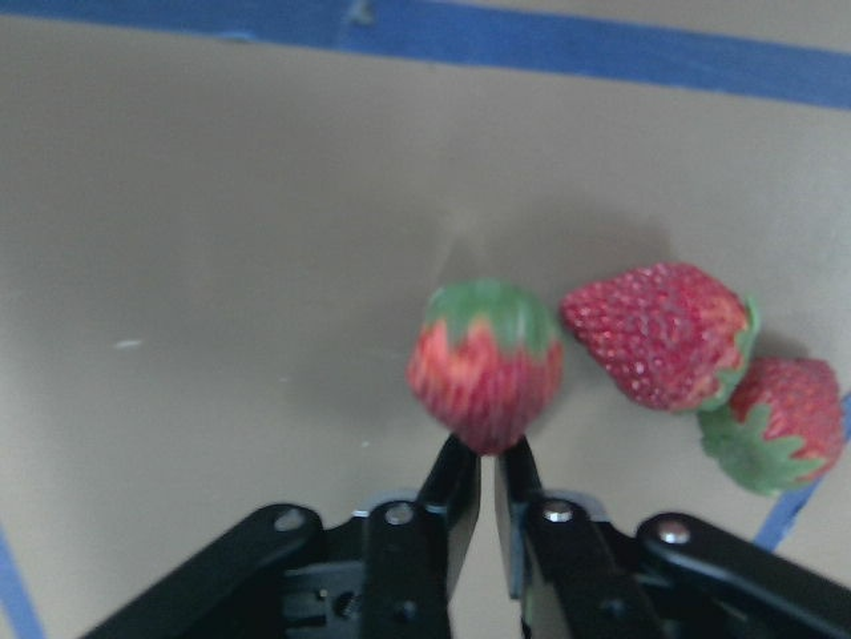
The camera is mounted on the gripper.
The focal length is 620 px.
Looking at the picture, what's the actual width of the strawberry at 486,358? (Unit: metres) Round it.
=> 0.03
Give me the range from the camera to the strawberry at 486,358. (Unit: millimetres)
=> 121
